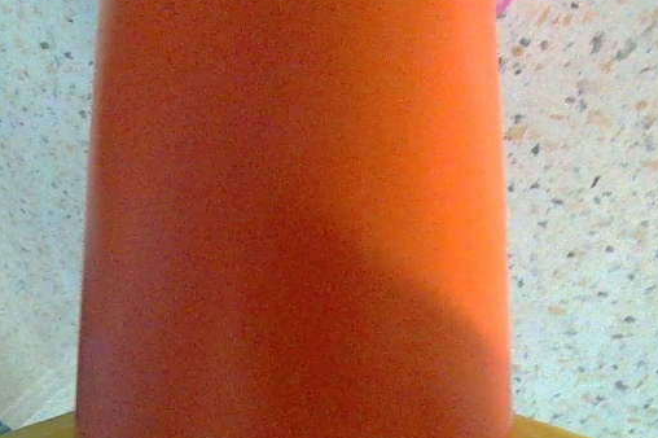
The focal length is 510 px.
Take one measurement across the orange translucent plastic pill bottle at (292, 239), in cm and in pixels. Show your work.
True size ≈ 5.0 cm
Endpoints: (87, 239), (504, 239)
Apparent size = 504 - 87 = 417 px
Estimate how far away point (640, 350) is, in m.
0.13
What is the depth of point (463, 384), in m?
0.05
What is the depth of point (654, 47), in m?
0.10
